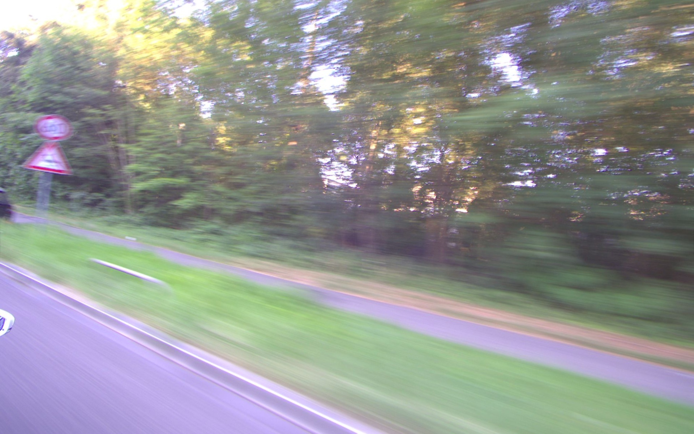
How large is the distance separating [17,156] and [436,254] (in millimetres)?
24309

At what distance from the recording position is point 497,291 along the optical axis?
347 inches

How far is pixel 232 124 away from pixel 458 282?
8961mm

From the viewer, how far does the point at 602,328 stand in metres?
7.04

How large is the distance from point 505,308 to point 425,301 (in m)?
1.77

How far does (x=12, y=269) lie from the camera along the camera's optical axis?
5.96m

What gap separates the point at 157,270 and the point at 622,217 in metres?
9.00

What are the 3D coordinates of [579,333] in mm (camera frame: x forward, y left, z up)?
(6490, -4200, -1861)

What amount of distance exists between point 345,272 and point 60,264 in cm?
636

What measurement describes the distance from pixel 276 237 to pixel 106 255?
9.37 meters

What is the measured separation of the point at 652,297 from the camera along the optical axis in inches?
275

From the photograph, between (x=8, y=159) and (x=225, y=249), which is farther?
(x=8, y=159)

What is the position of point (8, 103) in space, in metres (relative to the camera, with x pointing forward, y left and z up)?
(21.42, 20.44, 7.14)

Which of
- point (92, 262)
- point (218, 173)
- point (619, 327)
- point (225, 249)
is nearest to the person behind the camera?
point (92, 262)

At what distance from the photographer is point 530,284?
9.72m

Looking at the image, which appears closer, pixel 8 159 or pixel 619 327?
pixel 619 327

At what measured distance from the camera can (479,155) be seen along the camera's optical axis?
855 cm

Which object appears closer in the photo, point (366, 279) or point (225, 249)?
point (366, 279)

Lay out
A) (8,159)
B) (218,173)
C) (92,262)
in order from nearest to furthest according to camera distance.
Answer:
(92,262)
(218,173)
(8,159)

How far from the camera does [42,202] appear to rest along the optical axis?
78.3ft

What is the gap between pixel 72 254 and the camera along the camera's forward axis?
6.69 meters

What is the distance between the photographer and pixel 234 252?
1266 cm

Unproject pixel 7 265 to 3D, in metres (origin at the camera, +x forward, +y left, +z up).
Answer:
(6.19, 5.92, -0.65)
